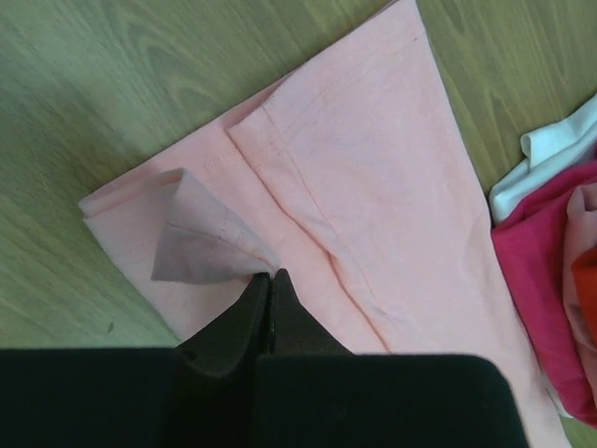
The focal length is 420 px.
Q1. Hey, which is nearer the camera, pixel (407, 269) or pixel (21, 96)?
A1. pixel (21, 96)

Q2. If you measured straight from pixel (478, 10) to pixel (160, 194) with a ruler, what would you get? Answer in centimetres.
A2. 23.0 cm

Q3. Compared with pixel (123, 260), is pixel (478, 10) closer to the camera? Write 1 for yes and 0 for no.
A3. 0

Q4. How much distance lies between pixel (295, 100) and pixel (407, 269), point to point? Answer in centimetres.
A4. 14.3 cm

Q5. What's the depth to pixel (295, 100)? Answer in centimetres.
A5. 21.8 cm

Q6. What's the z-distance of pixel (173, 98) from the camera? Answer in centimetres.
A6. 19.3 cm

